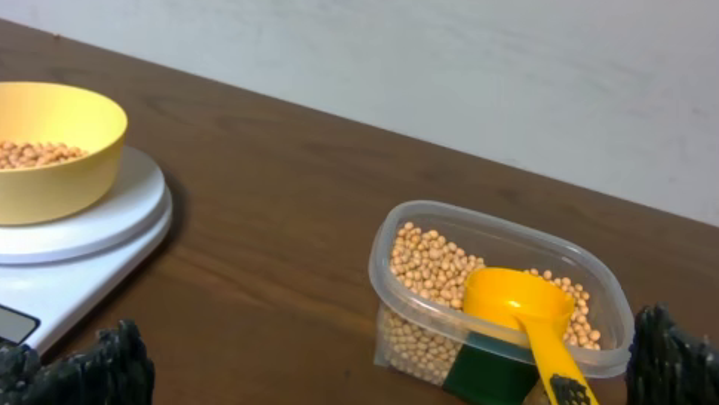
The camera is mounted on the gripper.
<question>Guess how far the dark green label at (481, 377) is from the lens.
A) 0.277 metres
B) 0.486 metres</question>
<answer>A</answer>
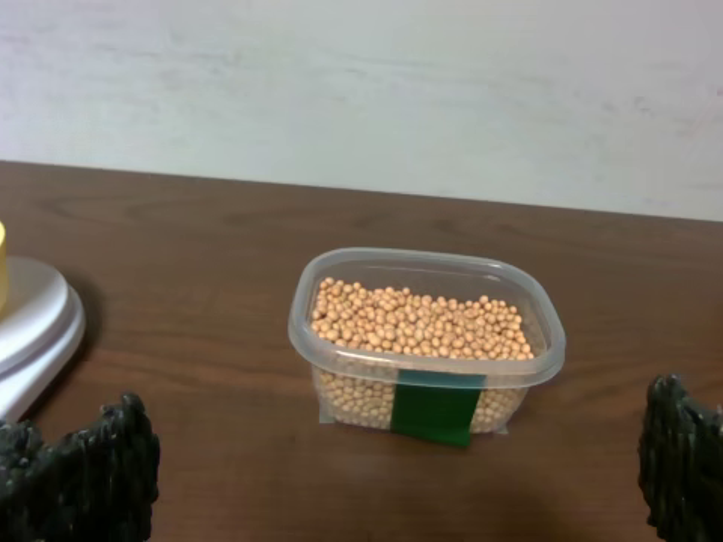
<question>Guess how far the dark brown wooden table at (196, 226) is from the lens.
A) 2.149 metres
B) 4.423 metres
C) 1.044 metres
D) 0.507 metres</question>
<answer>D</answer>
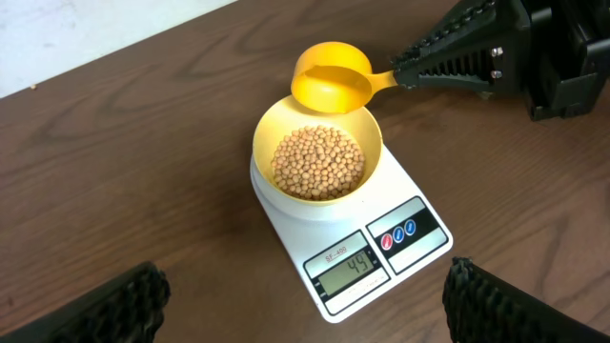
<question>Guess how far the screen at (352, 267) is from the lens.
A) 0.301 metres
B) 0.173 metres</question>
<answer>A</answer>
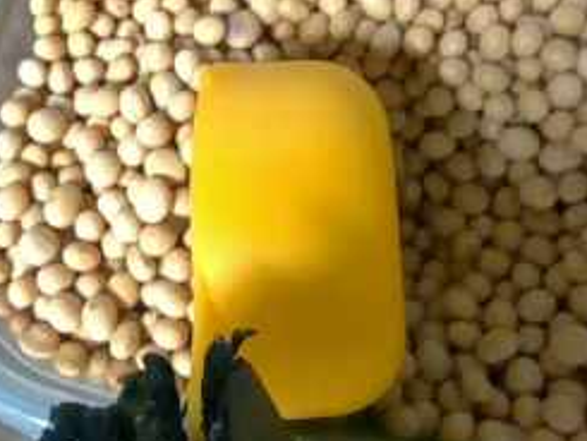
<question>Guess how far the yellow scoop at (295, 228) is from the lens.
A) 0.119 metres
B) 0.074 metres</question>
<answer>A</answer>
